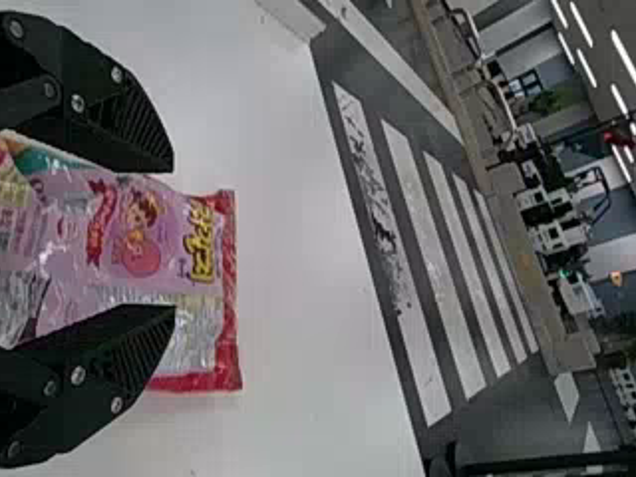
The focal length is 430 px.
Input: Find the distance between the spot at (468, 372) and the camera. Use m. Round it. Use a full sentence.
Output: The spot at (468, 372) lies at roughly 3.14 m from the camera.
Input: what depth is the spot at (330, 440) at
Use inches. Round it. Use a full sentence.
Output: In this image, the depth of the spot at (330, 440) is roughly 18 in.
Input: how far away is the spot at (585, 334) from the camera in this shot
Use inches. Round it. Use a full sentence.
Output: The spot at (585, 334) has a depth from the camera of 284 in.
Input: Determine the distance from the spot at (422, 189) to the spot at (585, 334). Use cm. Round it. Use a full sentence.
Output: Measured point to point, the spot at (422, 189) and the spot at (585, 334) are 533 cm apart.
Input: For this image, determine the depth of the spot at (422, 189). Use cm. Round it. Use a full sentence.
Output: The depth of the spot at (422, 189) is 382 cm.
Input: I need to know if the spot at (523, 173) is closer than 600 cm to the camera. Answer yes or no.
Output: No
